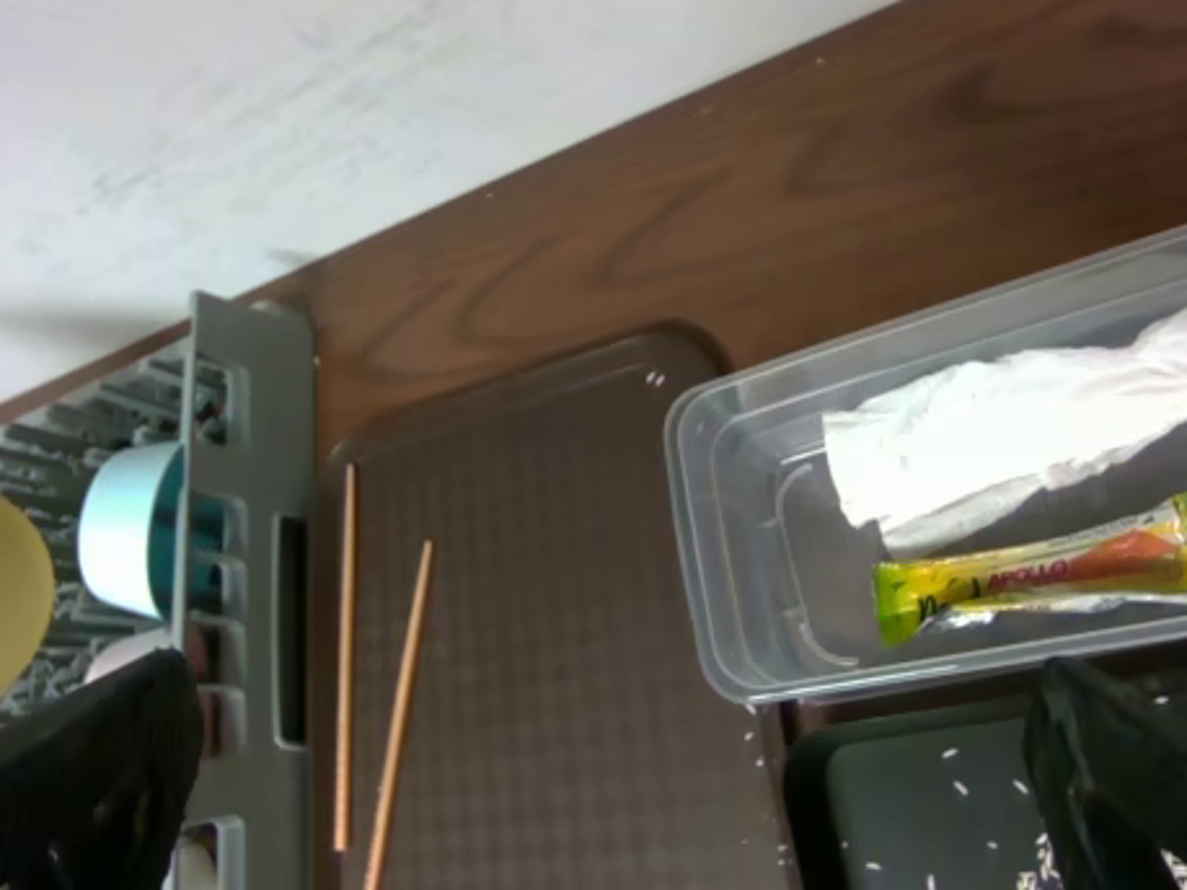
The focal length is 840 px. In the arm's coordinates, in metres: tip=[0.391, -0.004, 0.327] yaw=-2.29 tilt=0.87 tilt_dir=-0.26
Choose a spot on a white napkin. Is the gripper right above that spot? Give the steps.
White napkin: at (1015, 425)
Where the gripper would land: (958, 713)
Gap right in the image ≈ 0.041 m
Gap up in the image ≈ 0.120 m
Image right, in the arm's axes = (cos(yaw), sin(yaw)) = (cos(-2.29), sin(-2.29)) = (-0.659, -0.752)
Image up, in the arm's axes = (-sin(yaw), cos(yaw)) = (0.752, -0.659)
Move = gap right · image right + gap up · image up = 0.041 · (-0.659, -0.752) + 0.120 · (0.752, -0.659) = (0.063, -0.110) m
Goal = tip + move = (0.391, -0.004) + (0.063, -0.110) = (0.454, -0.114) m
Distance to move = √(0.063² + (-0.110)²) = 0.127 m
Lined up (within 0.02 m)? 0.127 ≥ 0.02, so no
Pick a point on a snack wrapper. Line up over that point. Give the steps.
Snack wrapper: at (1146, 557)
Where the gripper would land: (958, 713)
Gap right in the image ≈ 0.081 m
Gap up in the image ≈ 0.061 m
Image right, in the arm's axes = (cos(yaw), sin(yaw)) = (cos(-2.29), sin(-2.29)) = (-0.659, -0.752)
Image up, in the arm's axes = (-sin(yaw), cos(yaw)) = (0.752, -0.659)
Move = gap right · image right + gap up · image up = 0.081 · (-0.659, -0.752) + 0.061 · (0.752, -0.659) = (-0.008, -0.101) m
Goal = tip + move = (0.391, -0.004) + (-0.008, -0.101) = (0.383, -0.105) m
Distance to move = √((-0.008)² + (-0.101)²) = 0.101 m
Lined up before moving (within 0.02 m)? 0.101 ≥ 0.02, so no
